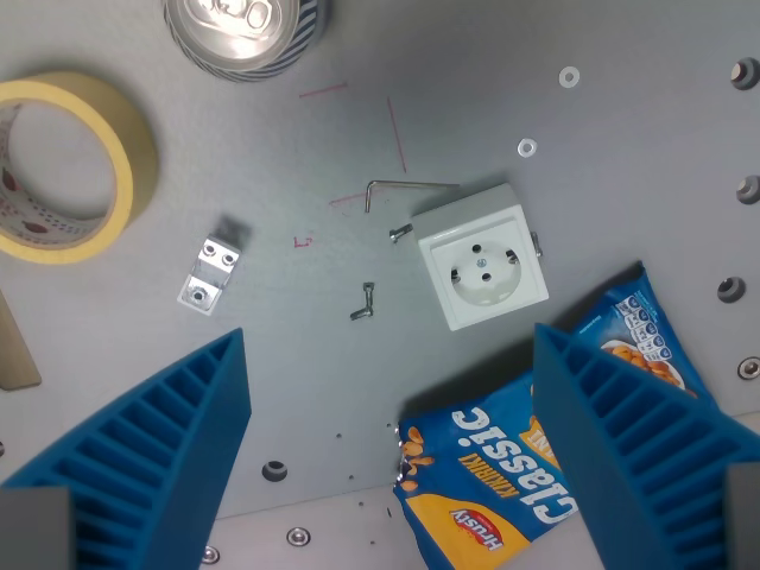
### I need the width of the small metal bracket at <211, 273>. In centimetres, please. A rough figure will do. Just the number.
2

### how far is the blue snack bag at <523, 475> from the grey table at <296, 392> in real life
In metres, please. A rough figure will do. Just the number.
0.16

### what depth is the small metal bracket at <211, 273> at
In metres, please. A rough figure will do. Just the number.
0.44

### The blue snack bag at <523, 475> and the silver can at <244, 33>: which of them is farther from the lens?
blue snack bag

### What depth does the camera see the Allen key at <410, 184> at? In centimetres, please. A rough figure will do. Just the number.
44

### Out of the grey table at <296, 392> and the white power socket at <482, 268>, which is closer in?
white power socket

